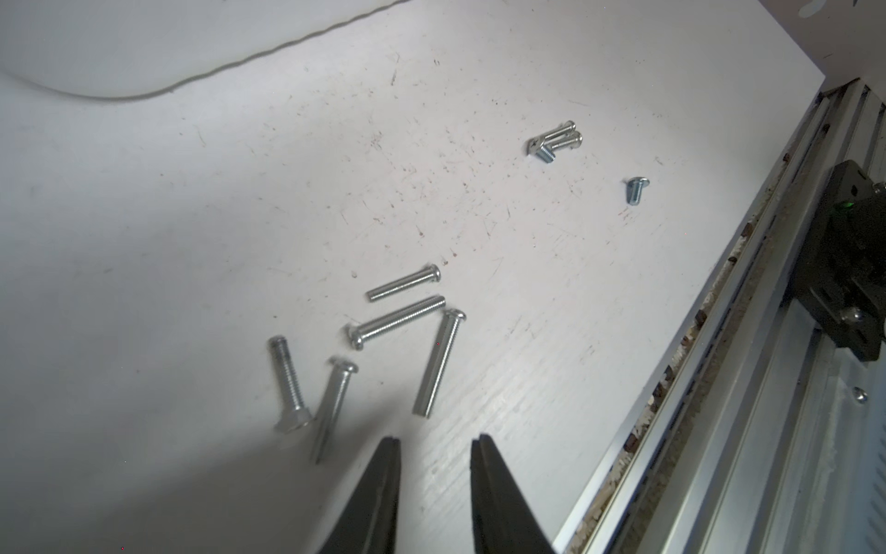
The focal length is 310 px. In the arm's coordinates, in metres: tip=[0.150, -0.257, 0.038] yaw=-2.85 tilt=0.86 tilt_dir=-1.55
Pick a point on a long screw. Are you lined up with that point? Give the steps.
Long screw: pixel (453, 316)
Going straight down, the gripper lands at: (413, 434)
Error right in the image ≈ 0.017 m
Error up in the image ≈ 0.045 m
Image right, in the arm's axes = (cos(yaw), sin(yaw)) = (cos(-2.85), sin(-2.85)) = (-0.958, -0.287)
Image up, in the arm's axes = (-sin(yaw), cos(yaw)) = (0.287, -0.958)
Move = error right · image right + error up · image up = 0.017 · (-0.958, -0.287) + 0.045 · (0.287, -0.958) = (-0.003, -0.048) m
Target = tip + move = (0.150, -0.257) + (-0.003, -0.048) = (0.147, -0.305) m
Length of the move = √((-0.003)² + (-0.048)²) = 0.048 m
Lined up (within 0.02 m)? 0.048 ≥ 0.02, so no
